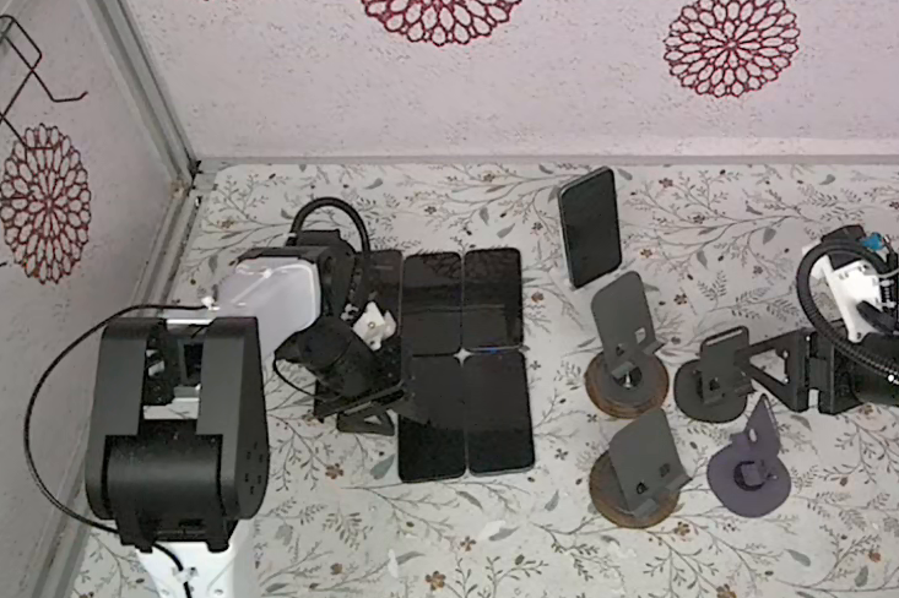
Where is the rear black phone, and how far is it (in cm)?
(589, 210), 100.5 cm
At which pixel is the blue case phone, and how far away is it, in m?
(491, 292), 1.101 m
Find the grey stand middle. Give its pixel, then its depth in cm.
(715, 387), 96.3 cm
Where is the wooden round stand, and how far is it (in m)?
(638, 479), 0.875 m
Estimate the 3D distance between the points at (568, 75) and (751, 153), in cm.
28.5
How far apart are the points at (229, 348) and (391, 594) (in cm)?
41.0
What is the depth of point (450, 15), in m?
1.110
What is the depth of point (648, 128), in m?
1.258
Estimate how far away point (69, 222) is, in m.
1.019
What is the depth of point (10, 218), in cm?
91.4
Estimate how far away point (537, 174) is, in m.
1.238
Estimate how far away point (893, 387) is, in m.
0.701
